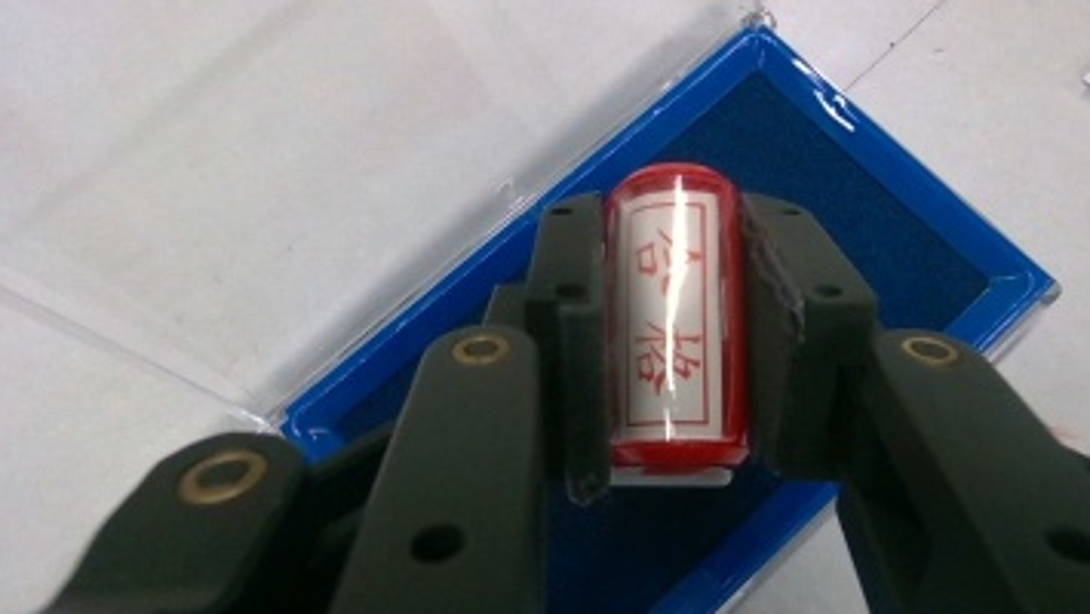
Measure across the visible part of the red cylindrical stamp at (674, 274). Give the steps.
Physical span ≈ 4.8 cm
Edge pixels: (671, 163), (681, 473)
Span in pixels = sqrt((681 - 671)^2 + (473 - 163)^2) = 310 px
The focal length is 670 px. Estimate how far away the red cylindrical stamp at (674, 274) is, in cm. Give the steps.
Depth = focal length * physical span / span in pixels = 670 * 4.8 / 310 = 10.4 cm
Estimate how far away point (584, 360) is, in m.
0.084
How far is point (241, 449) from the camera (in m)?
0.065
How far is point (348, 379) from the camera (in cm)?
13.0
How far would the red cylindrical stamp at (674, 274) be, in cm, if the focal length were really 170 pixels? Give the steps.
Depth = focal length * physical span / span in pixels = 170 * 4.8 / 310 = 2.6 cm
